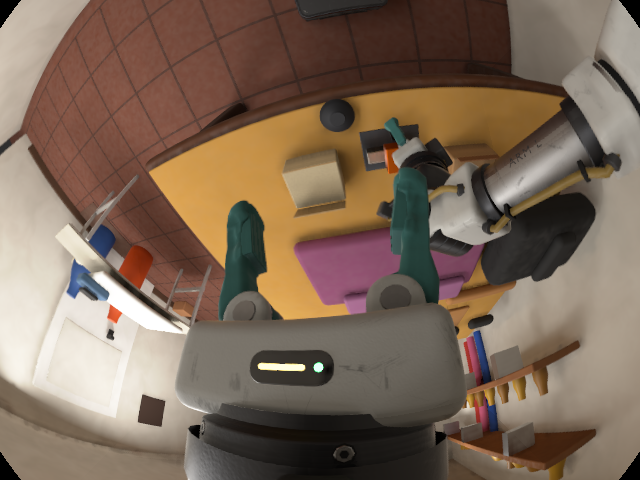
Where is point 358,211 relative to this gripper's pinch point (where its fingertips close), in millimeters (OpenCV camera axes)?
(129, -75, 653)

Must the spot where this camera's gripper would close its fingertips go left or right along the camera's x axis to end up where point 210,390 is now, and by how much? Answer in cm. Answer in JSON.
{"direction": "left", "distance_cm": 2.8}

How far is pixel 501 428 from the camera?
4.050 feet

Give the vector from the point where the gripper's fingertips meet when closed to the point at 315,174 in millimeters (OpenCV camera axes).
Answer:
(-14, -149, 466)

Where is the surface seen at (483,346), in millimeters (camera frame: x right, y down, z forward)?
(1854, 1208, 1967)

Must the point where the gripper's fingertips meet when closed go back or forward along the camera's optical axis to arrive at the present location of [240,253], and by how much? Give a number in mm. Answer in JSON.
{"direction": "back", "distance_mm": 25}

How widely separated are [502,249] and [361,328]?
3.158 ft

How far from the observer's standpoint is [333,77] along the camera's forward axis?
108.5 centimetres

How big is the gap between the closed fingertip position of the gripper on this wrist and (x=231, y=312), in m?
0.074

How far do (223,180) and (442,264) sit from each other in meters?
0.912

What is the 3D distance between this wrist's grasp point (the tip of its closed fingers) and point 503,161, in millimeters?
137

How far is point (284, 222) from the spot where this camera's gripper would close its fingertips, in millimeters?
712

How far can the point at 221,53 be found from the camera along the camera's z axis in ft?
3.074

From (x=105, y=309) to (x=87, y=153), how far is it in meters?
1.958

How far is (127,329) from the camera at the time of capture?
2.259 meters

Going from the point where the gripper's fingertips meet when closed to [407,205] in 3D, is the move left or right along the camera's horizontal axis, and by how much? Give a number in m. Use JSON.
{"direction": "right", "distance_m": 0.034}

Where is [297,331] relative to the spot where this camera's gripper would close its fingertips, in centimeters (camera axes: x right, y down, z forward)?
(-0.7, 4.3, -7.2)

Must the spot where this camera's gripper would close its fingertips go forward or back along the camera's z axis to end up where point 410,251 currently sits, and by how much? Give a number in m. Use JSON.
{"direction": "back", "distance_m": 0.045}

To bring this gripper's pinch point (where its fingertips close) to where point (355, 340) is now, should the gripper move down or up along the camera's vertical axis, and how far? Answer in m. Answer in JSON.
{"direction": "down", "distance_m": 0.043}

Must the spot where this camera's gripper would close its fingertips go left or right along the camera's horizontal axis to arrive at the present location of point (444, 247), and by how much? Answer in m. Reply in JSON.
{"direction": "right", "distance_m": 0.120}
